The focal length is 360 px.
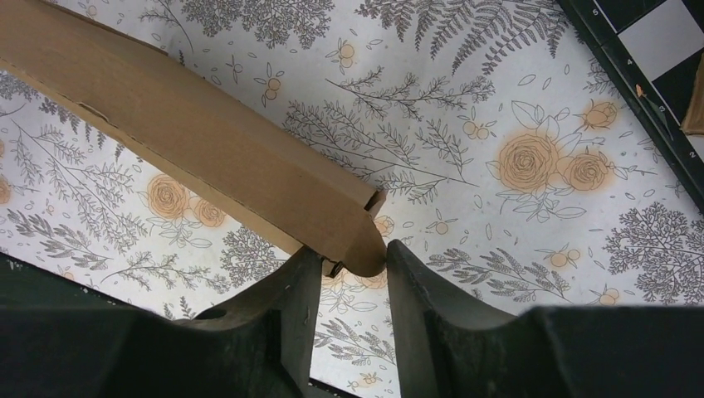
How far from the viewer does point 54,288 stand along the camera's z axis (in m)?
0.34

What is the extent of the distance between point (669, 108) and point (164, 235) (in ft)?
1.26

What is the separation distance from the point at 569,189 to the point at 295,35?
23.0 centimetres

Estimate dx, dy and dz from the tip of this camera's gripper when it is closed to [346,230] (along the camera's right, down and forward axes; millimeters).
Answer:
(-3, -7, -2)

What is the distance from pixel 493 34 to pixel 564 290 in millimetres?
196

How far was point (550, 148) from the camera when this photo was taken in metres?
0.25

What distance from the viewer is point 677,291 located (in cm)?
25.8

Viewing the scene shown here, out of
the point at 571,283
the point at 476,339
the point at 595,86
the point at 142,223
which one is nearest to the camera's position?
the point at 476,339

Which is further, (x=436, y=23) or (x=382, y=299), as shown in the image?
(x=382, y=299)

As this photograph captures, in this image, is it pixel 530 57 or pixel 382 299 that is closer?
pixel 530 57

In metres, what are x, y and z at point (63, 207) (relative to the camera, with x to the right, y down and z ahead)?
(-0.268, 0.004, 0.325)

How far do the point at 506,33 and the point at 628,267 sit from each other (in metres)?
0.19

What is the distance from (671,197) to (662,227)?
0.02 metres

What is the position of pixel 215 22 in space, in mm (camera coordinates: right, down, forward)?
(-108, -139, 274)

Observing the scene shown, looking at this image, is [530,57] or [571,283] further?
[571,283]

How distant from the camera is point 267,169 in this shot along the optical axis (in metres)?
0.15

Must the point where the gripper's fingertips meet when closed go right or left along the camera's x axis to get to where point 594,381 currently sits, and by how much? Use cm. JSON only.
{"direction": "right", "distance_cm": 2.0}

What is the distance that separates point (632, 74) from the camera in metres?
0.22

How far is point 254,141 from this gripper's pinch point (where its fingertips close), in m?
0.06

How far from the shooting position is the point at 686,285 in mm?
257

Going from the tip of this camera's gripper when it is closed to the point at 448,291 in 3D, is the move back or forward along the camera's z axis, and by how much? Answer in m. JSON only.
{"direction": "back", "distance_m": 0.059}

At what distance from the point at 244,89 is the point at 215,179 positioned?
0.16 metres

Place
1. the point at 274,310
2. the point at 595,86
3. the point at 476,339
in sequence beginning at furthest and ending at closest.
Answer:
the point at 595,86, the point at 274,310, the point at 476,339

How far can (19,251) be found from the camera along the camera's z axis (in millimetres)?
342

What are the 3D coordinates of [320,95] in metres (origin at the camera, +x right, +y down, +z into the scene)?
(-0.027, -0.081, 0.272)

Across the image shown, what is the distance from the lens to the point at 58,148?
315 mm

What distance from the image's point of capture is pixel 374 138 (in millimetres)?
272
